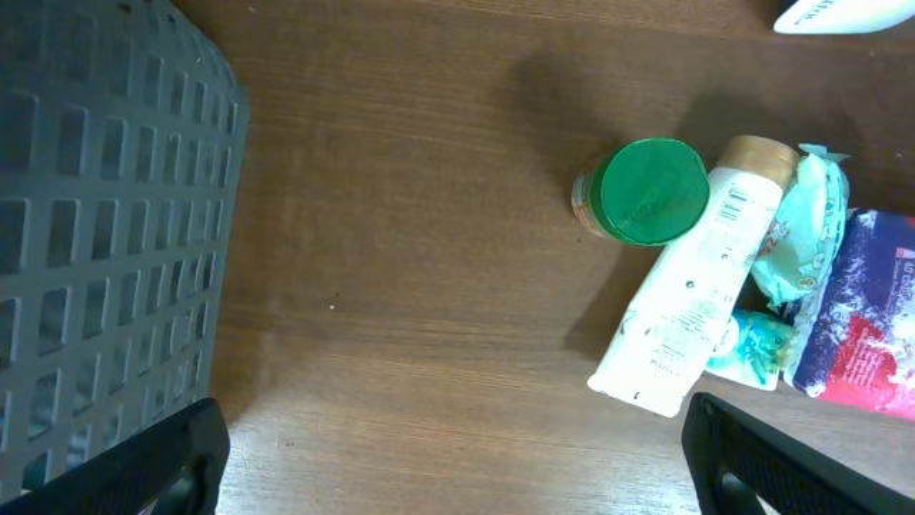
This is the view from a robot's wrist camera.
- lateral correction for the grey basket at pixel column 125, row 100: left
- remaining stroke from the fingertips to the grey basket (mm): 150
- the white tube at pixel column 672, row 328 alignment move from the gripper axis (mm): right: 156 and down: 122
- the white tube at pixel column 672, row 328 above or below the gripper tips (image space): above
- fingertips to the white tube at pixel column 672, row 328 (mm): 289
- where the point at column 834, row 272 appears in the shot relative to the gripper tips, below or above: above
